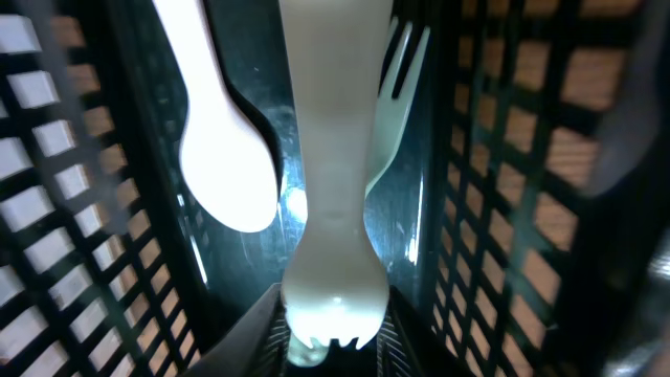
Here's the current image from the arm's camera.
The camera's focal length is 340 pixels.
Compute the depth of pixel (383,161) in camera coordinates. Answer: The camera is 0.118 m from pixel (383,161).
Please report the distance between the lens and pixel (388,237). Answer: I'd estimate 0.136 m.
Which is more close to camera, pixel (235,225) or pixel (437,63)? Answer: The nearer one is pixel (437,63).
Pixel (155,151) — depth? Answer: Approximately 0.124 m.
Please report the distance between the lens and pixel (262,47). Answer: It's 0.107 m away.
